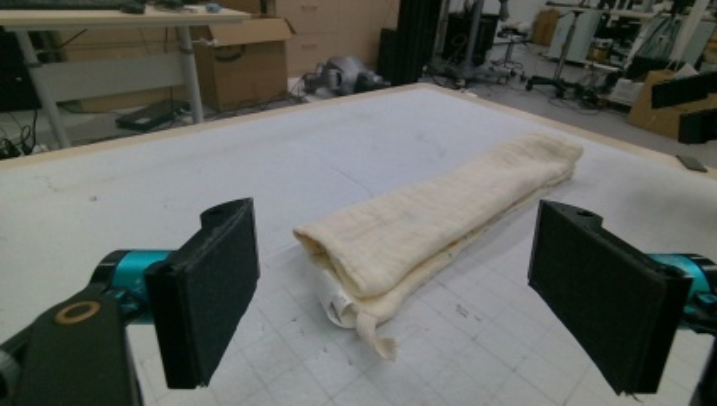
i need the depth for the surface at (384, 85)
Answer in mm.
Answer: Approximately 2352 mm.
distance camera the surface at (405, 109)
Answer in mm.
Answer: The camera is 528 mm from the surface at (405, 109).
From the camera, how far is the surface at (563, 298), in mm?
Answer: 88 mm from the camera.
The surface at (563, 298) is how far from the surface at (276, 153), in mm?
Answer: Approximately 324 mm.
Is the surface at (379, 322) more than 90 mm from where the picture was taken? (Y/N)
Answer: Y
